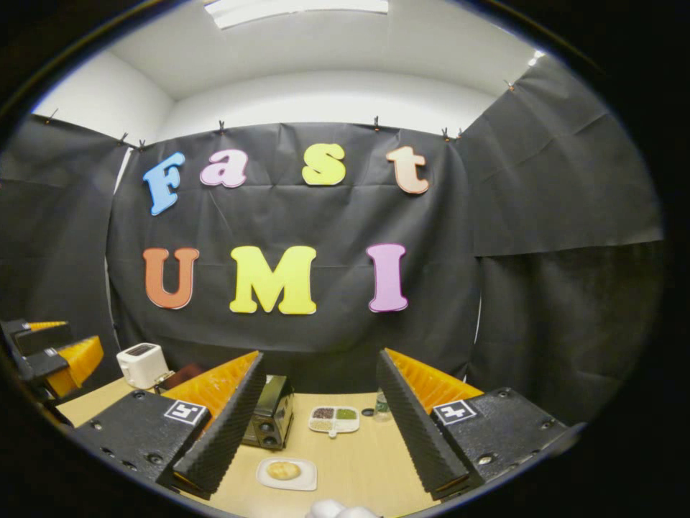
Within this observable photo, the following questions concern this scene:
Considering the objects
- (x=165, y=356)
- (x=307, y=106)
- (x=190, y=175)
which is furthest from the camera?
(x=307, y=106)

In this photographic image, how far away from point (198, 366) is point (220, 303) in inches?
12.98

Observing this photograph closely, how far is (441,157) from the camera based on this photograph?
999 mm

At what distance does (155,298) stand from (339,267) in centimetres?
87.2

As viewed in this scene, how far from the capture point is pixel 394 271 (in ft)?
3.054

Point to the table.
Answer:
[354, 460]

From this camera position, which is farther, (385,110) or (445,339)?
(385,110)

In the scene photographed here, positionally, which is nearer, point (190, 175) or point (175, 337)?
point (175, 337)

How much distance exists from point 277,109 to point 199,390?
1.472m

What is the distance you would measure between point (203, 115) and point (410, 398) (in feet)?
5.645

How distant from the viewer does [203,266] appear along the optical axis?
0.846m

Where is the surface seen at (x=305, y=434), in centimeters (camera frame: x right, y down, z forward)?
(-9.9, 61.0, 49.9)

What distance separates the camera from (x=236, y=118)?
999 mm

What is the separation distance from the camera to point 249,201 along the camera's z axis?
0.925 meters

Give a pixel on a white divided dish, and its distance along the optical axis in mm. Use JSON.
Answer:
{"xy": [334, 419], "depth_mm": 571}

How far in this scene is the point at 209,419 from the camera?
2.23 inches

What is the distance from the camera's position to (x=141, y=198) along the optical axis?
2.581ft

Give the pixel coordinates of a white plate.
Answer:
(305, 480)

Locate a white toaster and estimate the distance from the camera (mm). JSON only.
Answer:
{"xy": [141, 364], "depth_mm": 524}

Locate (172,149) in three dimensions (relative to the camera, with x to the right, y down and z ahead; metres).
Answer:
(-0.943, -0.720, 0.868)

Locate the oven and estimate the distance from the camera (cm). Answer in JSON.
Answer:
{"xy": [269, 421], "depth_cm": 38.5}

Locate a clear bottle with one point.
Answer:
[382,406]

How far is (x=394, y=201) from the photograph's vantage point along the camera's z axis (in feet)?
3.201
